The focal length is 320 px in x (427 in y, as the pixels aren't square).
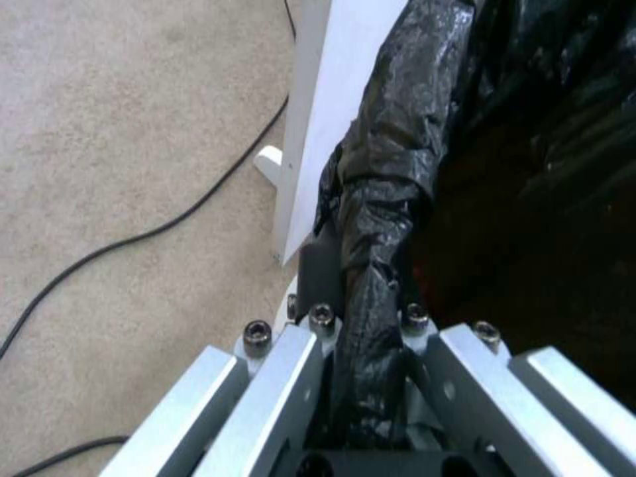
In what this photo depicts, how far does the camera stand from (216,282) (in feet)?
1.715

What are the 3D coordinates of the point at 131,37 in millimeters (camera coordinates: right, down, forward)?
(-394, -318, 691)

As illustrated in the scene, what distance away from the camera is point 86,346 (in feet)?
1.466

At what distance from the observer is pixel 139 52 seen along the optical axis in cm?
67.8

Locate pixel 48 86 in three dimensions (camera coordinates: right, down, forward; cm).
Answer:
(-49.4, -20.7, 59.7)

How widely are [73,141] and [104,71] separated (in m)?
0.142

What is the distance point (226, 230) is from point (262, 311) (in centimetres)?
12.6

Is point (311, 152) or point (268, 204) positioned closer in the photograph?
point (311, 152)

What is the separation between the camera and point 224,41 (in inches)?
29.27

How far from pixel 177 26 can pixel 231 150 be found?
292mm

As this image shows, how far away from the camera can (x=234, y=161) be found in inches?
24.35

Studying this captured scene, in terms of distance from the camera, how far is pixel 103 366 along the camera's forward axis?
442mm

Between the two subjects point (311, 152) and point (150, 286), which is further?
point (150, 286)

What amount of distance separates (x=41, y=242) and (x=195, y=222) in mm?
219

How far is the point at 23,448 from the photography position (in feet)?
1.284

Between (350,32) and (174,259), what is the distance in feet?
1.269

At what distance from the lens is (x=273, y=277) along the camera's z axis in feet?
1.793

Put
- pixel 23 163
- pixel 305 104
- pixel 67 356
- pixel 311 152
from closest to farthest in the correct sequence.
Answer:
pixel 305 104 < pixel 311 152 < pixel 67 356 < pixel 23 163

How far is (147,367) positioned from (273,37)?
0.610 metres

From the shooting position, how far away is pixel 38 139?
0.551 metres

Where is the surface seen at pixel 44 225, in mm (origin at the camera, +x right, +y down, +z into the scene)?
(-418, -12, 497)

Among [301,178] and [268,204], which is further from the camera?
[268,204]

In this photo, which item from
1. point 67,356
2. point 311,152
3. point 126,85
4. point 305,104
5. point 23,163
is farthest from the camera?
point 126,85
